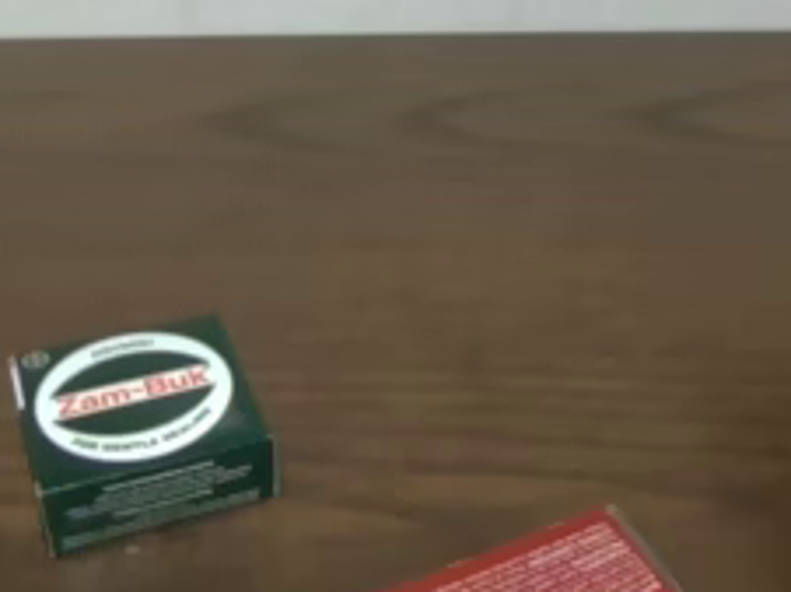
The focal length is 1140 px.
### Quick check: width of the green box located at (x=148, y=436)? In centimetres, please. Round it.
Around 6cm

